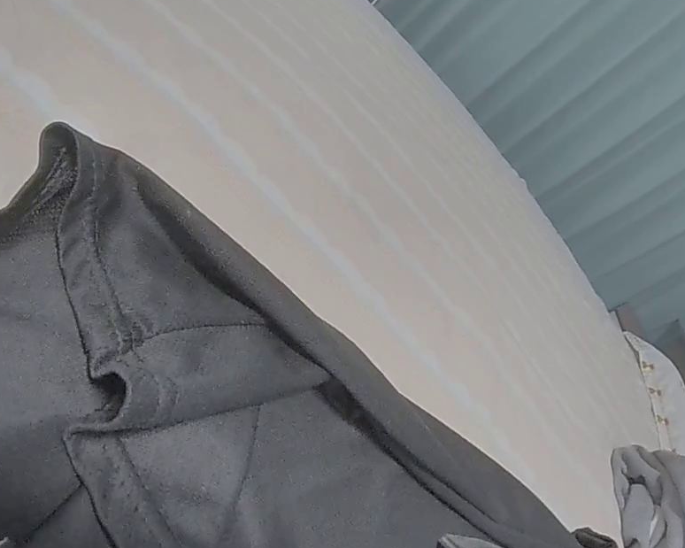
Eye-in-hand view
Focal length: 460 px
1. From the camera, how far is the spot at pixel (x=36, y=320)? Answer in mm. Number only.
112
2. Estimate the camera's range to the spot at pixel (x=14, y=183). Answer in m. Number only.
0.13
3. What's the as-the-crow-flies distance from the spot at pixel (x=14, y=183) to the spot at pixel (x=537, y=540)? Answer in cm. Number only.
33
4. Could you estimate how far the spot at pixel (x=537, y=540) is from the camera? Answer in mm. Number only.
252
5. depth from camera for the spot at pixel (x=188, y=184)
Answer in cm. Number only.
20
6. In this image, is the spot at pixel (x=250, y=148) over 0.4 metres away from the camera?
no
